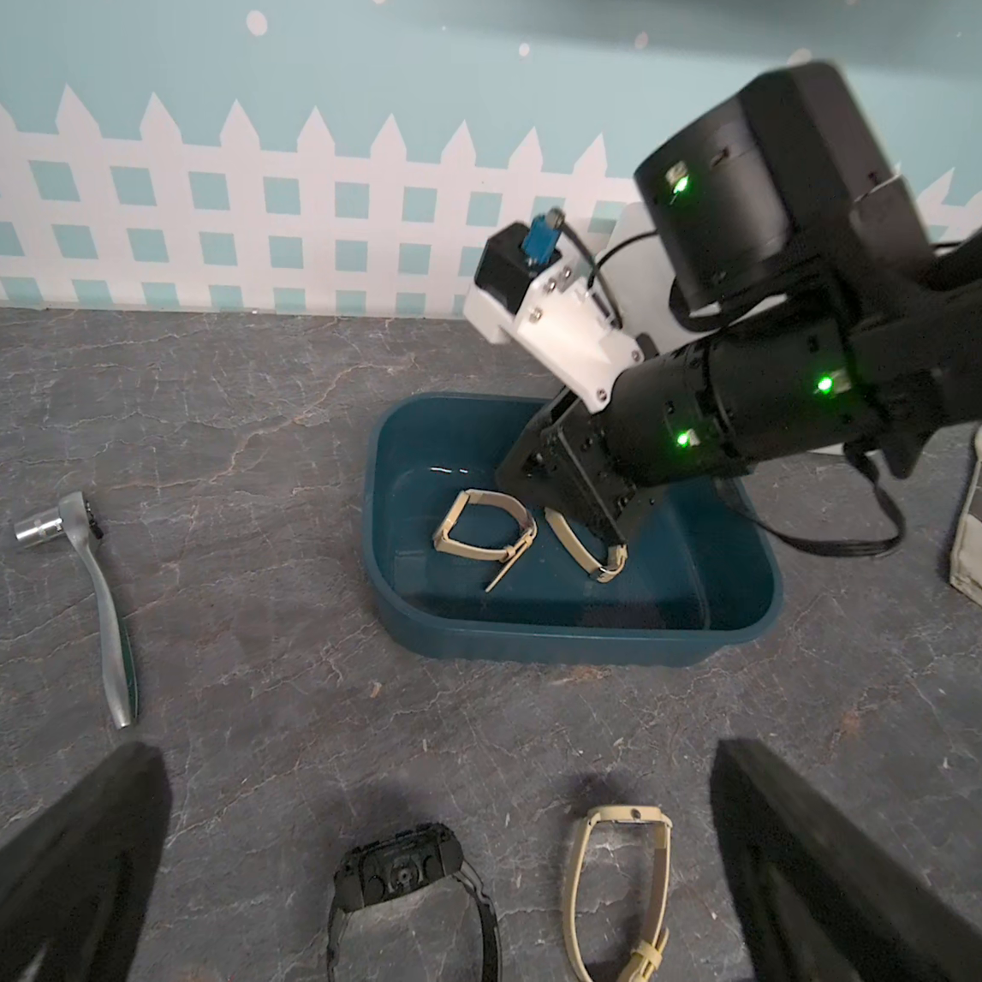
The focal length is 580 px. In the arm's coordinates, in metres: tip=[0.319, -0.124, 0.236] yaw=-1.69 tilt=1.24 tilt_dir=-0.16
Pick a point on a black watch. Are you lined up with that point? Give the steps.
Black watch: at (385, 869)
Spot straight below the gripper: (376, 944)
Gap right in the picture ≈ 0.001 m
Gap up in the picture ≈ 0.018 m
Picture right, in the arm's axes = (cos(yaw), sin(yaw)) = (cos(-1.69), sin(-1.69)) = (-0.119, -0.993)
Picture up, in the arm's axes = (-sin(yaw), cos(yaw)) = (0.993, -0.119)
Move = gap right × picture right + gap up × picture up = 0.001 × (-0.119, -0.993) + 0.018 × (0.993, -0.119) = (0.018, -0.003) m
Target = tip + move = (0.319, -0.124) + (0.018, -0.003) = (0.337, -0.127) m
Length of the move = √(0.018² + (-0.003)²) = 0.018 m
Lined up (within 0.02 m)? 0.018 < 0.02, so yes
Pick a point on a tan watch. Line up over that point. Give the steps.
Tan watch: at (625, 816)
Spot straight below the gripper: (376, 944)
Gap right in the picture ≈ 0.116 m
Gap up in the picture ≈ 0.042 m
Picture right, in the arm's axes = (cos(yaw), sin(yaw)) = (cos(-1.69), sin(-1.69)) = (-0.119, -0.993)
Picture up, in the arm's axes = (-sin(yaw), cos(yaw)) = (0.993, -0.119)
Move = gap right × picture right + gap up × picture up = 0.116 × (-0.119, -0.993) + 0.042 × (0.993, -0.119) = (0.028, -0.120) m
Target = tip + move = (0.319, -0.124) + (0.028, -0.120) = (0.347, -0.244) m
Length of the move = √(0.028² + (-0.120)²) = 0.123 m
Already lined up (within 0.02 m)? 0.123 ≥ 0.02, so no
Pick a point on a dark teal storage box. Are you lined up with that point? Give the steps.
Dark teal storage box: at (693, 598)
Spot straight below the gripper: (376, 944)
Gap right in the picture ≈ 0.206 m
Gap up in the picture ≈ 0.174 m
Picture right, in the arm's axes = (cos(yaw), sin(yaw)) = (cos(-1.69), sin(-1.69)) = (-0.119, -0.993)
Picture up, in the arm's axes = (-sin(yaw), cos(yaw)) = (0.993, -0.119)
Move = gap right × picture right + gap up × picture up = 0.206 × (-0.119, -0.993) + 0.174 × (0.993, -0.119) = (0.148, -0.225) m
Target = tip + move = (0.319, -0.124) + (0.148, -0.225) = (0.467, -0.349) m
Length of the move = √(0.148² + (-0.225)²) = 0.269 m
Lined up (within 0.02 m)? 0.269 ≥ 0.02, so no
